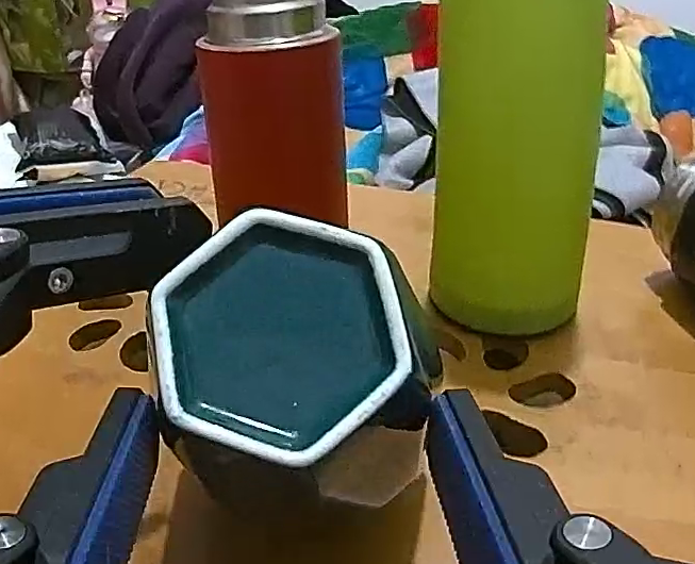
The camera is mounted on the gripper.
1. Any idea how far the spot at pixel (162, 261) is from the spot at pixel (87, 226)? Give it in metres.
0.02 metres
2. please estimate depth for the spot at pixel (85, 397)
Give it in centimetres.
23 centimetres
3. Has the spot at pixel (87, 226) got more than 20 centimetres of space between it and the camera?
no
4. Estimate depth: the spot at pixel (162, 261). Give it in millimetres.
136 millimetres
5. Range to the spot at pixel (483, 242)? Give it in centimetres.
25 centimetres
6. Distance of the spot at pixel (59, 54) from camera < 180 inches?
yes
